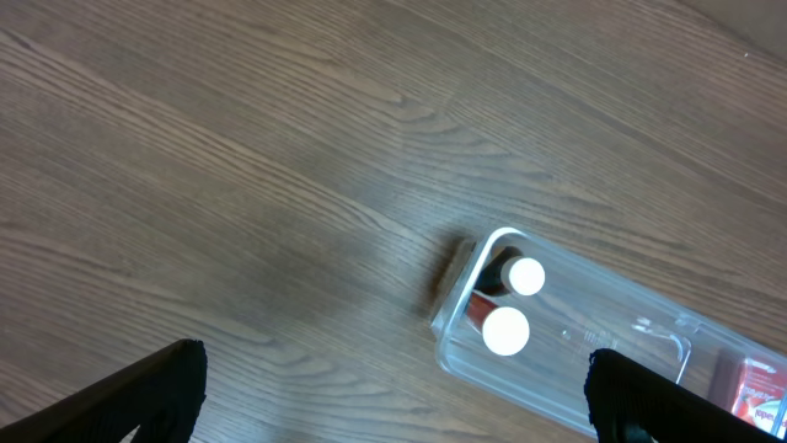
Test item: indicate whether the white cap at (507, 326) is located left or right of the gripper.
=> Right
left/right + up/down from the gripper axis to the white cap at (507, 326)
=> Right: 0.080 m, down: 0.119 m
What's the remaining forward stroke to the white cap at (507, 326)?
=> 0.152 m
